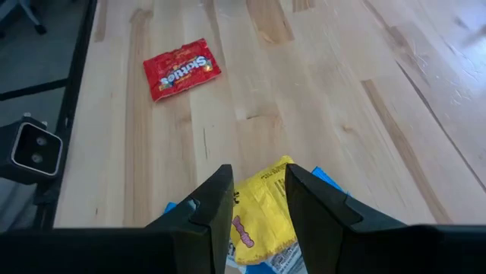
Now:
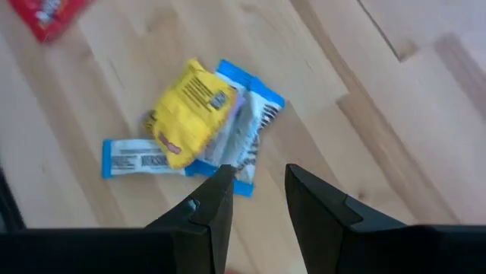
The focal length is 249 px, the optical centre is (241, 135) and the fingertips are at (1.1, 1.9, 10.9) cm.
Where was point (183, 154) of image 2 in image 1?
[254, 250]
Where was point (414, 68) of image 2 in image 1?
out of view
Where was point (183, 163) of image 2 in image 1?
[249, 260]
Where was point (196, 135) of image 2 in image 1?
[277, 236]
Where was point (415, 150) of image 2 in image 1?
out of view
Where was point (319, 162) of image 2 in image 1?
out of view
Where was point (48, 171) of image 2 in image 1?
[100, 214]
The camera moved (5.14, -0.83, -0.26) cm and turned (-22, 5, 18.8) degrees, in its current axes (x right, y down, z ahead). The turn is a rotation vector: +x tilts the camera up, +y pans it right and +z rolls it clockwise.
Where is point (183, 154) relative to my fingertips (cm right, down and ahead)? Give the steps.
Same point in image 1: (254, 250)
Lens distortion: small
Without the rotation = (254, 250) rotated by (22, -5, -18.8) degrees = (250, 143)
Disparity in x = 250 − 183 = 67 px
Pixels from centre = 250 − 241 = 9 px
Depth = (focal length × move right − pixels from centre × move ahead) ÷ disparity = (249 × 5.14 − 9 × (-0.26)) ÷ 67 = (1279.86 − (-2.34)) ÷ 67 = 1282.2 ÷ 67 = 19.1 cm
Right of the camera = (x − centre x) × depth ÷ focal length = (183 − 241) × 19.1 ÷ 249 = -4.4 cm
Down from the camera = (y − centre y) × depth ÷ focal length = (154 − 135) × 19.1 ÷ 249 = 1.5 cm
From the fingertips = (right, down, depth) − fingertips = (-4.4, 1.5, 19.1) − (1.1, 1.9, 10.9) = (-5.5, -0.4, 8.2) cm
Would the fingertips close on that exact spot? no
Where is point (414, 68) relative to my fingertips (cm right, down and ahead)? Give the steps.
Same point in image 1: out of view, so can't triangulate
Estimated depth ≈ 18.7 cm
Right of the camera ≈ 13.2 cm
Down from the camera ≈ -5.1 cm
From the fingertips = (right, down, depth) − fingertips = (13.2, -5.1, 18.7) − (1.1, 1.9, 10.9) = (12.1, -7.0, 7.8) cm
Would the fingertips close on that exact spot? no
